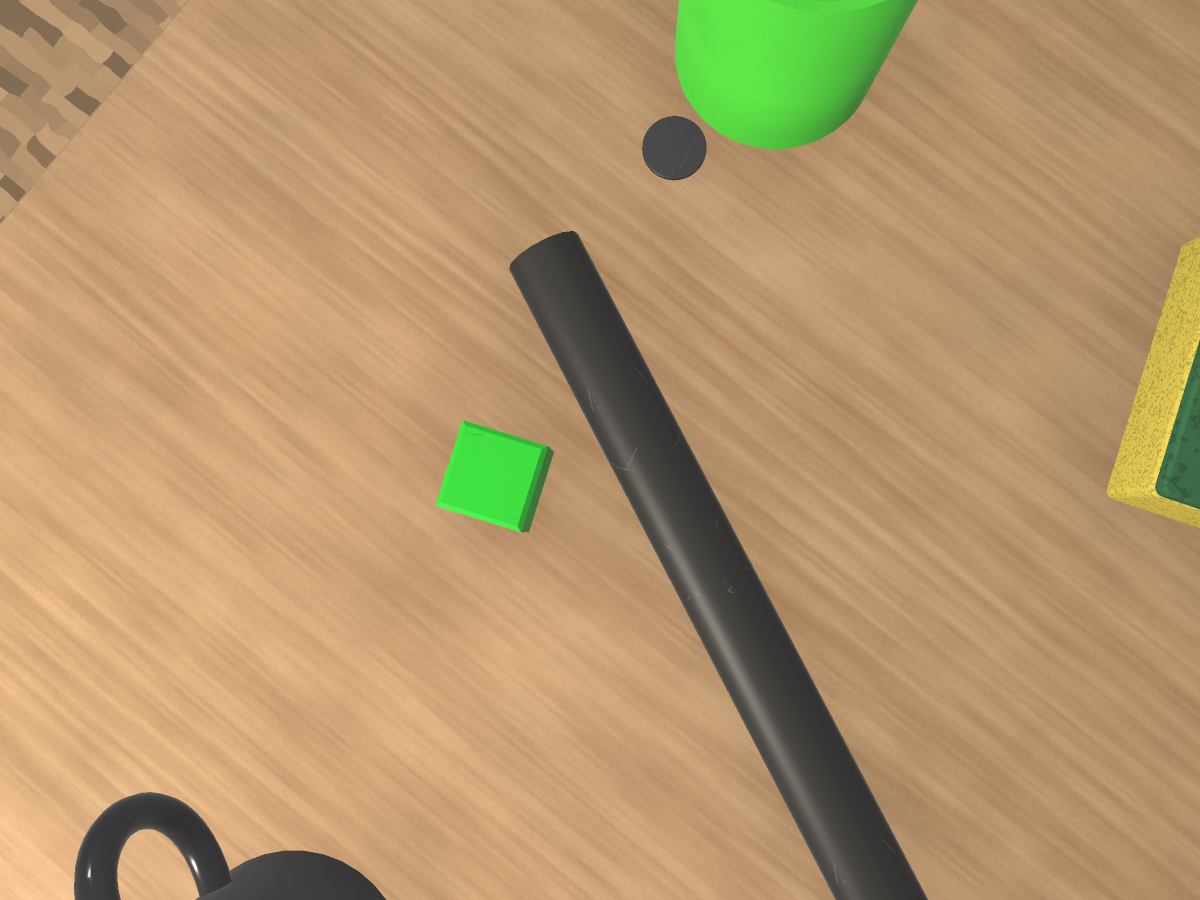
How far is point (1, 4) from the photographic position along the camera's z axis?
3.368 ft

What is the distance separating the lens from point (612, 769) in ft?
1.073

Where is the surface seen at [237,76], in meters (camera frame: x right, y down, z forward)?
(-0.124, -0.128, 0.348)

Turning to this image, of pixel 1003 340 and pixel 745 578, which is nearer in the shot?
pixel 745 578

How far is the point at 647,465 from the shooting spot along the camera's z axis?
30.9 centimetres

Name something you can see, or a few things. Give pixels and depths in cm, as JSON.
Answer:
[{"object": "coin", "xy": [674, 148], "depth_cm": 34.0}]

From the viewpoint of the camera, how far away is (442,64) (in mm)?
346

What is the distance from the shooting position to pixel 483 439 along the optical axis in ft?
1.012

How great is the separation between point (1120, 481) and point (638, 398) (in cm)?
15.4

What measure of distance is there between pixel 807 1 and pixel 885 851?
23.7 centimetres

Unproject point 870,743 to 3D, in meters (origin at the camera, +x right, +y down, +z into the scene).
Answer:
(0.087, 0.094, 0.325)

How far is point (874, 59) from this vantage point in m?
0.291

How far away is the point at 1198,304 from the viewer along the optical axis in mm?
308

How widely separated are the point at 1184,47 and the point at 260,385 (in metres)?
0.329

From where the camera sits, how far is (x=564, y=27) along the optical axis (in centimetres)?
34.6

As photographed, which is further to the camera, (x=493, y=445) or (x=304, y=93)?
(x=304, y=93)

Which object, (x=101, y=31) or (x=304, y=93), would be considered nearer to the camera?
(x=304, y=93)

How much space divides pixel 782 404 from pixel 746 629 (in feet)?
0.252
